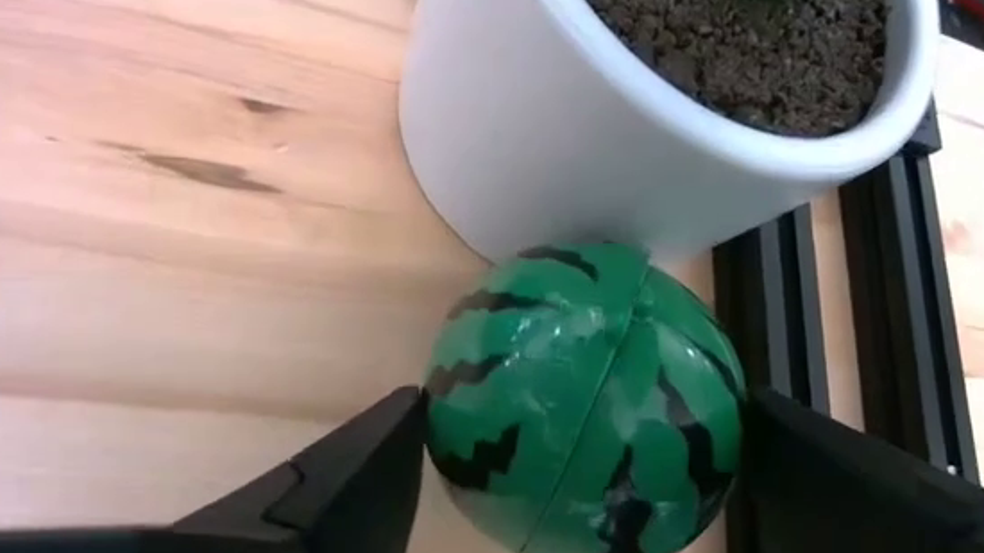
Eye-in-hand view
Q: In this image, is the striped ball narrower than 1 inch? Write 1 for yes and 0 for no.
A: 0
